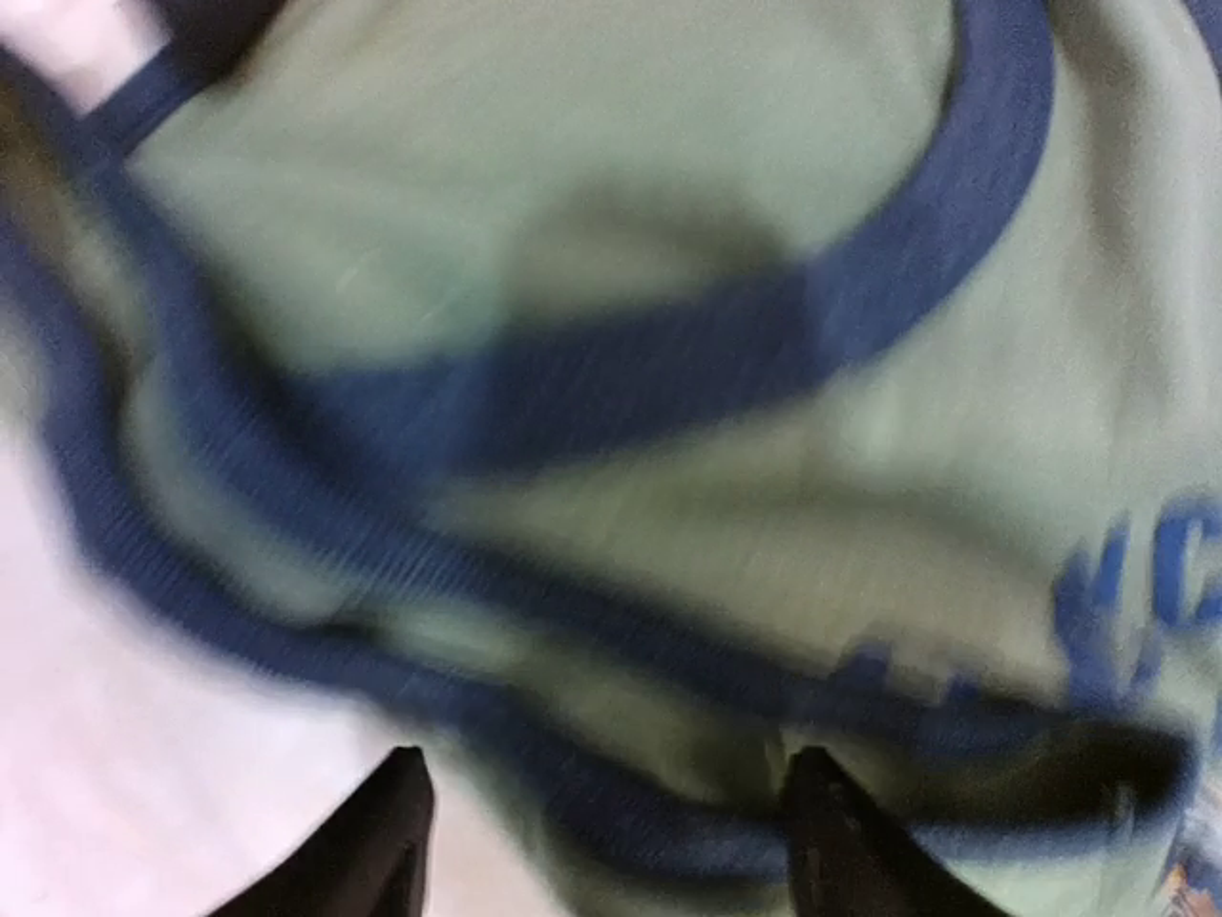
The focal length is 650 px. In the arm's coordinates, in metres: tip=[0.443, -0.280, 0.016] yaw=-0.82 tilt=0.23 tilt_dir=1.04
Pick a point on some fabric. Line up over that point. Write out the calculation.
Fabric: pixel (611, 831)
Spot straight below the gripper: (613, 735)
Offset right in the image ≈ 0.000 m
Offset up in the image ≈ -0.023 m
Image right, in the arm's axes = (cos(yaw), sin(yaw)) = (cos(-0.82), sin(-0.82)) = (0.682, -0.731)
Image up, in the arm's axes = (-sin(yaw), cos(yaw)) = (0.731, 0.682)
Move = offset right · image right + offset up · image up = 0.000 · (0.682, -0.731) + (-0.023) · (0.731, 0.682) = (-0.017, -0.016) m
New position = tip + move = (0.443, -0.280) + (-0.017, -0.016) = (0.426, -0.296) m
Distance to move = √((-0.017)² + (-0.016)²) = 0.023 m
Lined up to begin with (within 0.02 m)? 0.023 ≥ 0.02, so no
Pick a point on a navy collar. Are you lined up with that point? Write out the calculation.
Navy collar: pixel (631, 363)
Spot straight below the gripper: (613, 735)
Offset right in the image ≈ 0.002 m
Offset up in the image ≈ 0.064 m
Image right, in the arm's axes = (cos(yaw), sin(yaw)) = (cos(-0.82), sin(-0.82)) = (0.682, -0.731)
Image up, in the arm's axes = (-sin(yaw), cos(yaw)) = (0.731, 0.682)
Move = offset right · image right + offset up · image up = 0.002 · (0.682, -0.731) + 0.064 · (0.731, 0.682) = (0.048, 0.042) m
New position = tip + move = (0.443, -0.280) + (0.048, 0.042) = (0.491, -0.238) m
Distance to move = √(0.048² + 0.042²) = 0.064 m
Lined up (within 0.02 m)? 0.064 ≥ 0.02, so no
